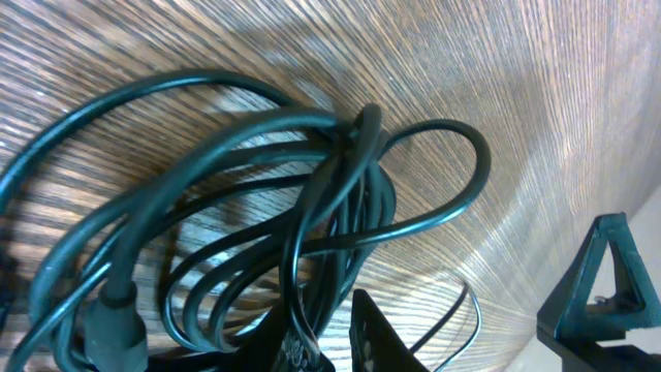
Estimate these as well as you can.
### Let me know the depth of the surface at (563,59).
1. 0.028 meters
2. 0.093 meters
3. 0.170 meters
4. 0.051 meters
3.

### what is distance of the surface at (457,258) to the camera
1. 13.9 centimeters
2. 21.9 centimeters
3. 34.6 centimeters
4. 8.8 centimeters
2.

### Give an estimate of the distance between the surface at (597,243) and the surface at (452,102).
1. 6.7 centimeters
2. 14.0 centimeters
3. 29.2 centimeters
2.

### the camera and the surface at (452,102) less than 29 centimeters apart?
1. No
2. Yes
2.

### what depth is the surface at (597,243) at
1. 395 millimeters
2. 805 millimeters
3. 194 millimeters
3.

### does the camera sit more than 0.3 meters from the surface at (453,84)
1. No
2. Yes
1.

